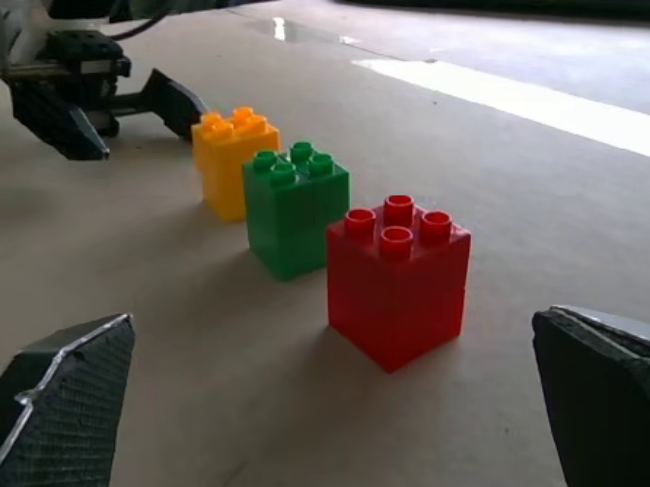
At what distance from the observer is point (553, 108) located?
1.195 ft

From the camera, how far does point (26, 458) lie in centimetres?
6.1

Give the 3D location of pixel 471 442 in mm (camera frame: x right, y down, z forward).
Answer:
(37, 50, 145)

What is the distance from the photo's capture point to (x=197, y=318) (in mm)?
196

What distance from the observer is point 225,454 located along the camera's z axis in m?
0.144

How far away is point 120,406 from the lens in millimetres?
90

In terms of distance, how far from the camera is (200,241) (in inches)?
9.55

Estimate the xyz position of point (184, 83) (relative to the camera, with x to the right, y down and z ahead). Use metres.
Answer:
(-0.112, -0.126, 0.454)

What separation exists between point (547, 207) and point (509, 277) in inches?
2.32

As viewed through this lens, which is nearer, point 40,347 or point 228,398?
point 40,347

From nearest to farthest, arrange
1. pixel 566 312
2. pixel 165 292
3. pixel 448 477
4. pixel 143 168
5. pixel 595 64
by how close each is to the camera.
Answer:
pixel 566 312
pixel 448 477
pixel 165 292
pixel 143 168
pixel 595 64

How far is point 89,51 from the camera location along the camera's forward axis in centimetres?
31.8

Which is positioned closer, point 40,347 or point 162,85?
point 40,347

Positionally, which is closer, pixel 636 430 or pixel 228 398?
pixel 636 430

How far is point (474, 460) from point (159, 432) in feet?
0.266

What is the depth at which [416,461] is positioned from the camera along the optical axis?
0.462ft

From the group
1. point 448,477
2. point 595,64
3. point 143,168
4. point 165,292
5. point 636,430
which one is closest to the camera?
point 636,430

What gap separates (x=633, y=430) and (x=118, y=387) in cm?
7.3

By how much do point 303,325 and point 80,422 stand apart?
11.9cm

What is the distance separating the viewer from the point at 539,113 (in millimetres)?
357

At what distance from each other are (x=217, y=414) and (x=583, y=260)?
14.2 centimetres

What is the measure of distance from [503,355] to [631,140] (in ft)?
0.635

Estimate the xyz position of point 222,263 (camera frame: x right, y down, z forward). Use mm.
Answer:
(-41, 8, 227)
